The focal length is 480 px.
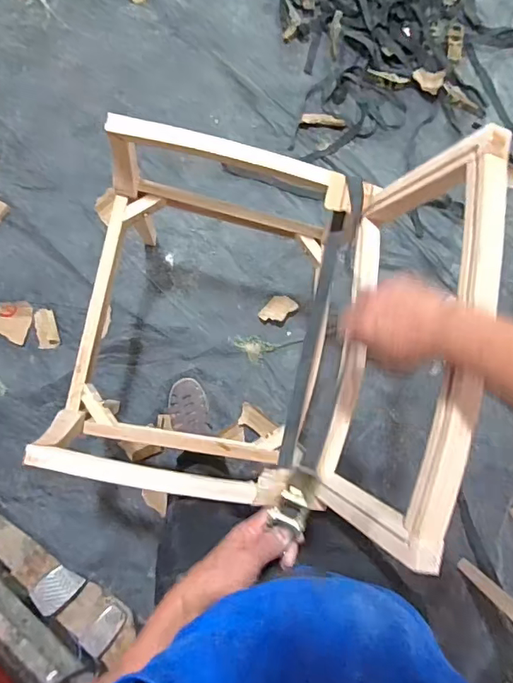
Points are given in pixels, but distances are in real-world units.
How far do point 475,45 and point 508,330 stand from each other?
1440 millimetres

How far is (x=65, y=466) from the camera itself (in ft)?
2.47

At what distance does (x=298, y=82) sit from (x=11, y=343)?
1.12 metres

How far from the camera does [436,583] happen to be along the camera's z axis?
1.40 m

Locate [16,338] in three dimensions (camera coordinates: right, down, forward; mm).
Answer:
(-669, -7, 1340)

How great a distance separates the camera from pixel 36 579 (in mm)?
1240

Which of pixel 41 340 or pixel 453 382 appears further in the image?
pixel 41 340

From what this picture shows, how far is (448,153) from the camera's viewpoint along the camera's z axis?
0.60 m

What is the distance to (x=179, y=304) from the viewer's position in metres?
1.36

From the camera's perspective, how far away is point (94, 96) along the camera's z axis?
54.55 inches

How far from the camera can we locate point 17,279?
52.01 inches

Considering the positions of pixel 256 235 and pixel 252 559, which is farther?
pixel 256 235

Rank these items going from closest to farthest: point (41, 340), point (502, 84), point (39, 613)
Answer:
point (39, 613) < point (41, 340) < point (502, 84)

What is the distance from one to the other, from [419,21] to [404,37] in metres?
0.06

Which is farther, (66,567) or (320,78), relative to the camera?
(320,78)

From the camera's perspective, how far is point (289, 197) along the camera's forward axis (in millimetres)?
1410

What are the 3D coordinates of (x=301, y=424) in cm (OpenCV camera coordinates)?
(7.8, 14.3, 83.4)

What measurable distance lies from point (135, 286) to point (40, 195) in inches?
15.06

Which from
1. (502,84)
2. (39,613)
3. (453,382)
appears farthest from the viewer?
(502,84)

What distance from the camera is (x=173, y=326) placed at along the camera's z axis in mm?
1359

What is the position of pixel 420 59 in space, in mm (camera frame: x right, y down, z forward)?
(485, -835, 1420)

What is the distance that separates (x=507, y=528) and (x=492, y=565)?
0.12m

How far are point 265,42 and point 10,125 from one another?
2.576 feet
